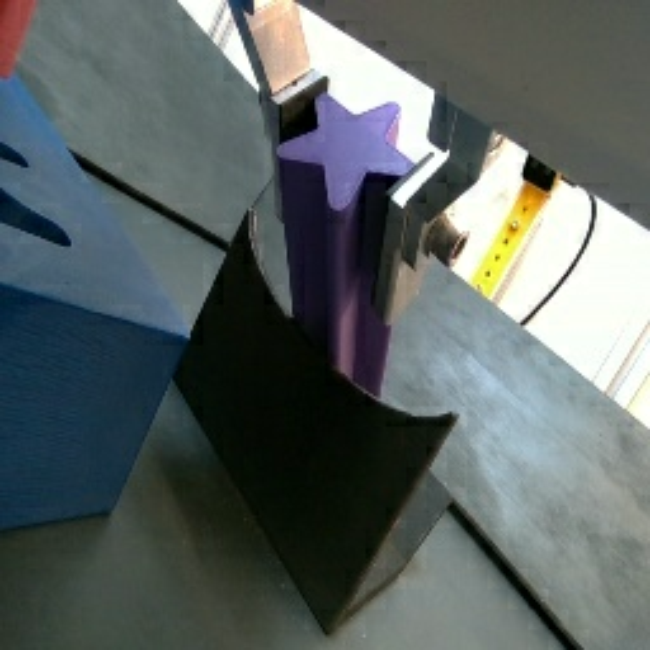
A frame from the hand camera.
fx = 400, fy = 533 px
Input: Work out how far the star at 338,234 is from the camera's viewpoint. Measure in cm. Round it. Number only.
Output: 11
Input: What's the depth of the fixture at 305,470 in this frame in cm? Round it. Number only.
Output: 16
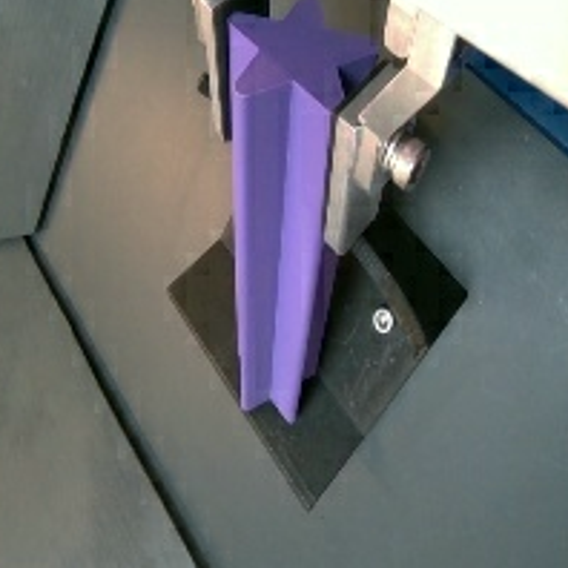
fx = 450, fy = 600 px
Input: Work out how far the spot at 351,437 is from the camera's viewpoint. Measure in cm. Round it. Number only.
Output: 24
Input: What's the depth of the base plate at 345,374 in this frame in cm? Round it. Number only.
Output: 24
